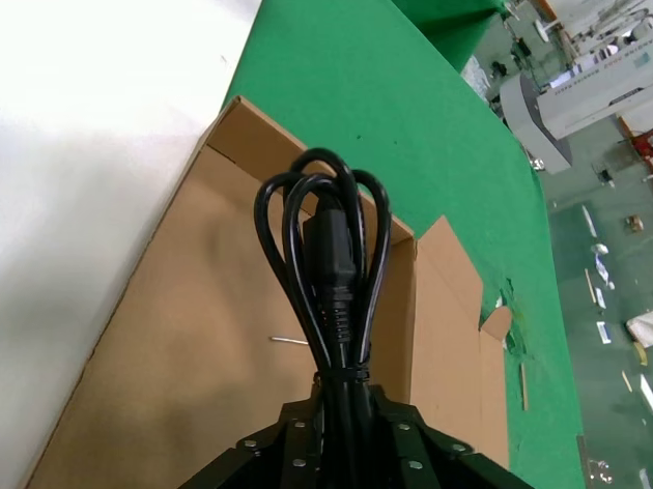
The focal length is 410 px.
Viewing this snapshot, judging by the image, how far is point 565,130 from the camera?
2.80 m

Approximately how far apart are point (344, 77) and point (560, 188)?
3.75 metres

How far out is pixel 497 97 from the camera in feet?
9.73

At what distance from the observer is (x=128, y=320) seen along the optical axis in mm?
214

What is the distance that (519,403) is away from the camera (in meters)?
0.46

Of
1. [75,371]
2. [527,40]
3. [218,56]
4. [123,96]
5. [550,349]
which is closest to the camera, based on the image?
[75,371]

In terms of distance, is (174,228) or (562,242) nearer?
(174,228)

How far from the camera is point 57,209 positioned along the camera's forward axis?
21.0 cm

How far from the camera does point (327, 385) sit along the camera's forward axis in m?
0.13

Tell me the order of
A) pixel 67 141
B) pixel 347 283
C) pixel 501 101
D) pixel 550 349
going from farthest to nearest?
pixel 501 101 → pixel 550 349 → pixel 67 141 → pixel 347 283

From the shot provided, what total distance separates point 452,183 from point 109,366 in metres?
0.45

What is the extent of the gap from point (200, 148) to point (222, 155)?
3.7cm

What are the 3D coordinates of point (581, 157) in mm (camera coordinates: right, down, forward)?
(2791, -945, 4398)

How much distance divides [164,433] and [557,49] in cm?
661.4

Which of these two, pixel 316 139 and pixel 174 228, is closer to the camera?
pixel 174 228

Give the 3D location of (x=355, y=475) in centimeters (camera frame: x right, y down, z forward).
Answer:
(0.8, 6.6, 11.6)

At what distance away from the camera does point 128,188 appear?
0.786ft

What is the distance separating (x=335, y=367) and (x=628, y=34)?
688.4 centimetres

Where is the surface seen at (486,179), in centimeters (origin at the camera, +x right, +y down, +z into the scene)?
(24.3, -9.8, 61.6)

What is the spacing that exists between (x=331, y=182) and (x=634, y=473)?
3350 millimetres

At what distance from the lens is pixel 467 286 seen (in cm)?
41.3

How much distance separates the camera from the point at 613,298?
11.166ft

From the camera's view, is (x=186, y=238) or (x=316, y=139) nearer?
(x=186, y=238)
